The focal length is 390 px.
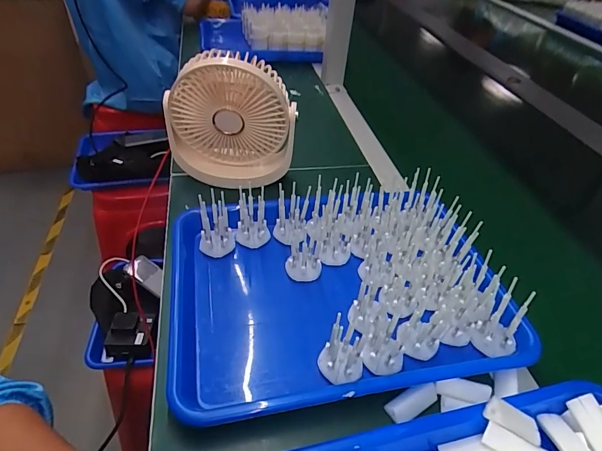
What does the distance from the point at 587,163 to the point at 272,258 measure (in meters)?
1.274

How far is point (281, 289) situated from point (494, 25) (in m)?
1.976

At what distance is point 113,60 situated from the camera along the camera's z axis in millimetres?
1036

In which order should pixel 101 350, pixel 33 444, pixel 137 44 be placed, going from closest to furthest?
pixel 33 444, pixel 101 350, pixel 137 44

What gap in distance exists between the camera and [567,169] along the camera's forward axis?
1.326 metres

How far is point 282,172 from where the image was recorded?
53.2 centimetres

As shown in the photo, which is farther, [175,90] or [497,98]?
[497,98]

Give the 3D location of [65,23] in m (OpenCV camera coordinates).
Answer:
(-0.718, -0.616, 1.184)

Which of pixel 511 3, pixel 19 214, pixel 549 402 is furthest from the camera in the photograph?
pixel 511 3

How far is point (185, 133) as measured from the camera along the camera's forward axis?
1.616ft

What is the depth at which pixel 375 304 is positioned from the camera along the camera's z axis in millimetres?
392

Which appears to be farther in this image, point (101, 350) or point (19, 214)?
point (19, 214)

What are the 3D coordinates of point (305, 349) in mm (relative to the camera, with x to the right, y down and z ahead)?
(5, 115, 359)

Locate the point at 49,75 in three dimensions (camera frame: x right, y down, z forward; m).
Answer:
(-0.824, -0.494, 1.272)

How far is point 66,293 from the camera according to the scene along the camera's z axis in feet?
4.637

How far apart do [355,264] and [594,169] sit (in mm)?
1195

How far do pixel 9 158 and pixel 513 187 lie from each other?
1.922m

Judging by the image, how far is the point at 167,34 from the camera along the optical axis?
1.010 m

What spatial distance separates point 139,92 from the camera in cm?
108.7

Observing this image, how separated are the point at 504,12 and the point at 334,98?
141.2 cm

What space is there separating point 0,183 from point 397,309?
155.7 centimetres

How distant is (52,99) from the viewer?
1319 millimetres

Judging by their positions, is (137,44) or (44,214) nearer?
(137,44)
